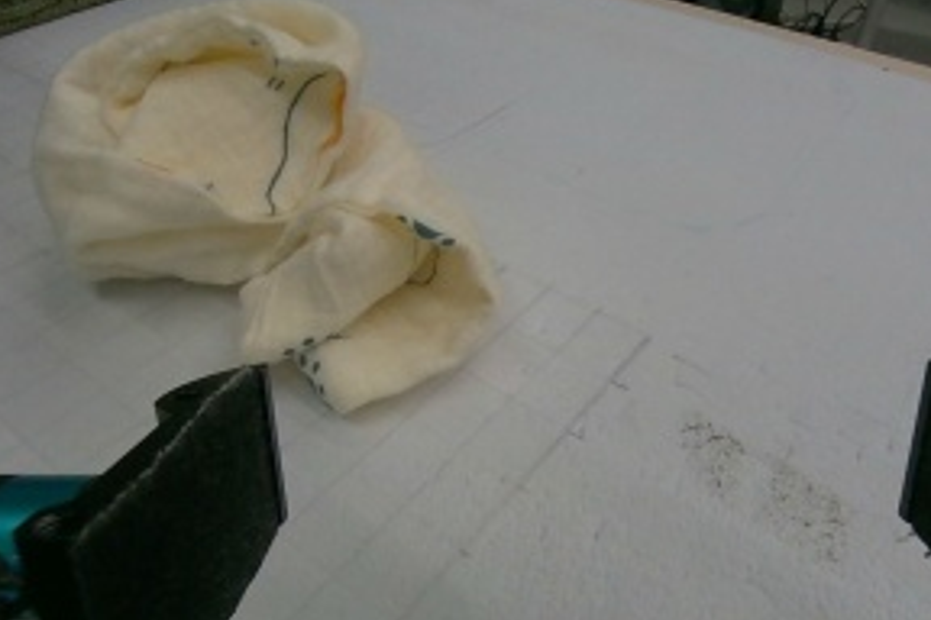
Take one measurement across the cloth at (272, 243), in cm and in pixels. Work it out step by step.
Real size ≈ 13.6 cm
Edge pixels: (141, 22), (367, 403)
Apparent size = sqrt((367 - 141)^2 + (403 - 22)^2) = 443 px
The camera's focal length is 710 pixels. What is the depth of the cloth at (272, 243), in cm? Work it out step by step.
Distance = focal length * real size / apparent size = 710 * 13.6 / 443 = 21.8 cm
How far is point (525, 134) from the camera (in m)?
0.316
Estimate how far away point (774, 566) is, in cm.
17.2
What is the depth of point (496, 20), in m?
0.409
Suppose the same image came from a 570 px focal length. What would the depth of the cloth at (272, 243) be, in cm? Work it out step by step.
Distance = focal length * real size / apparent size = 570 * 13.6 / 443 = 17.5 cm
